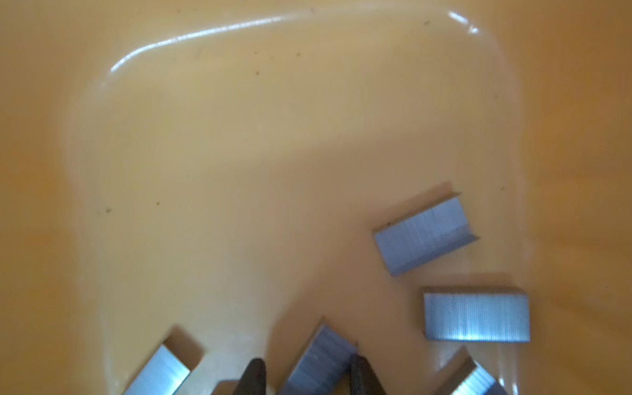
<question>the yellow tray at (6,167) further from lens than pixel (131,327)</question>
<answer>No</answer>
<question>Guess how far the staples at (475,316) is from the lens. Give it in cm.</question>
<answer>Approx. 8.8 cm</answer>
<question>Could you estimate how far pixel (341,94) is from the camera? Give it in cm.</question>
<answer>Approx. 9.5 cm</answer>
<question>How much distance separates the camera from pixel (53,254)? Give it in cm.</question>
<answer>Approx. 9.5 cm</answer>
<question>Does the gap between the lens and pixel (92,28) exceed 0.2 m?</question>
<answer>No</answer>
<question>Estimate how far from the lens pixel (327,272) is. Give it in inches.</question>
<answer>Approx. 3.8 in</answer>
